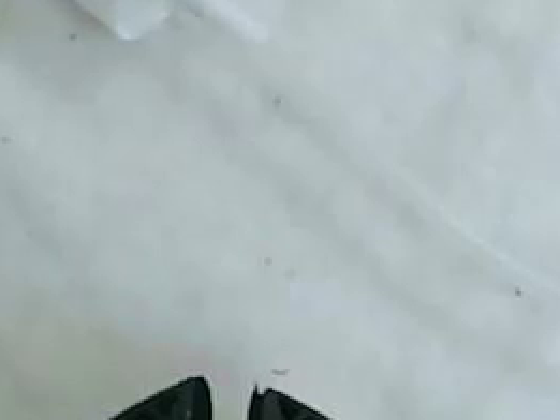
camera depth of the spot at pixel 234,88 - 15.0 cm
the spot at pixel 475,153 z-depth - 14.7 cm
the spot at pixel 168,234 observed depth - 14.6 cm
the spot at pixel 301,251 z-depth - 14.5 cm
